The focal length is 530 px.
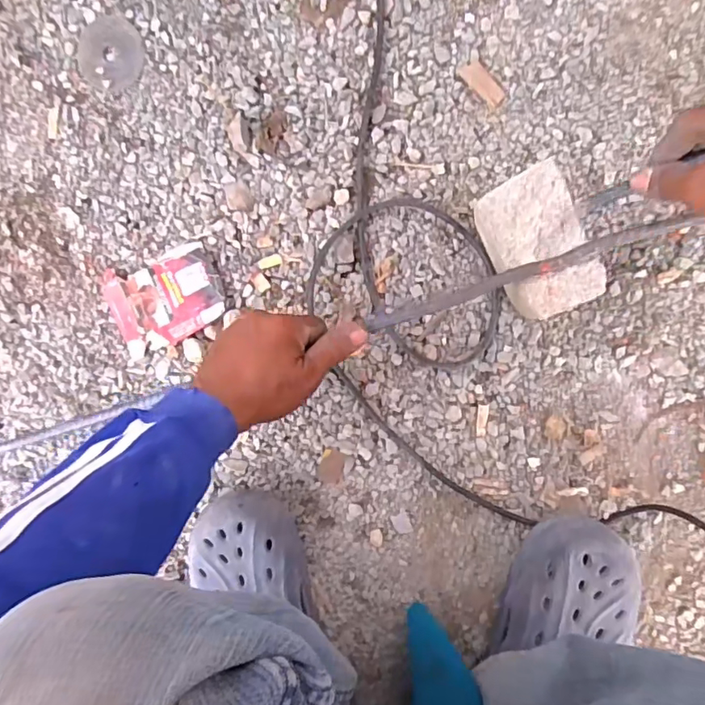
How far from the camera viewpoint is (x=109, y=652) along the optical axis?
16.1 cm

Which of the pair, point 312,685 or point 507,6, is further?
point 507,6

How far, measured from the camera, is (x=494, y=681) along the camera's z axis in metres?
0.407

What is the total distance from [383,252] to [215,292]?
163 millimetres

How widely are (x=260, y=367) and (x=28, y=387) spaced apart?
309mm

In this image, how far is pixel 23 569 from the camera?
0.255m

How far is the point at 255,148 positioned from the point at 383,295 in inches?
7.04

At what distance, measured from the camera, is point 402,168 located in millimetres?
484

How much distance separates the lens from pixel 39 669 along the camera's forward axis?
15.2 cm

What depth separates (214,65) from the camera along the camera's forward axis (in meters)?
0.492

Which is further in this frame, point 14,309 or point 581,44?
point 14,309

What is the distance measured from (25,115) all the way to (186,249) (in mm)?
213

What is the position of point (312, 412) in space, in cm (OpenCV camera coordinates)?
(-3.8, 5.7, 50.9)

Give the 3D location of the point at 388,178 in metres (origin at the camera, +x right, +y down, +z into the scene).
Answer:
(0.033, -0.159, 0.486)

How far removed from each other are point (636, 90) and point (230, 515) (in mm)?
509

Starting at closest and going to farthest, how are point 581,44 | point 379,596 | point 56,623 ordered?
point 56,623 < point 581,44 < point 379,596

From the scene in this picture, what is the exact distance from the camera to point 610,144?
0.460 meters

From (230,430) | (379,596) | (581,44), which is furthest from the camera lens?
(379,596)

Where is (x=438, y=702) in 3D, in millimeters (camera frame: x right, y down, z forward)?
(61, 246, 372)

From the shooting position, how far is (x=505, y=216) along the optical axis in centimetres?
40.1

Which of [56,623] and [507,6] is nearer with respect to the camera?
[56,623]

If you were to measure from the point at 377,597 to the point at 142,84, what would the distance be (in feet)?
1.773

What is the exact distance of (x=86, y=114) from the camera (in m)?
0.512
